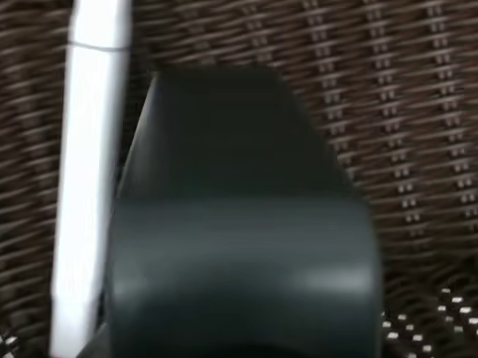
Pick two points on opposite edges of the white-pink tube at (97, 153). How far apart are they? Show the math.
Real span: about 1.9 cm
Edge pixels: (61, 150), (117, 155)
Span in pixels = sqrt((117 - 61)^2 + (155 - 150)^2) = 56 px
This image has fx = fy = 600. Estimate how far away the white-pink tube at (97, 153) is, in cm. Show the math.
Depth = focal length * real span / span in pixels = 600 * 1.9 / 56 = 20.4 cm
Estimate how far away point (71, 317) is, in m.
0.212
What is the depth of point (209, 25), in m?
0.223
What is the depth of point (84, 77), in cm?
19.6
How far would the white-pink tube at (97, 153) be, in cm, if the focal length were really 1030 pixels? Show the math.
Depth = focal length * real span / span in pixels = 1030 * 1.9 / 56 = 34.9 cm
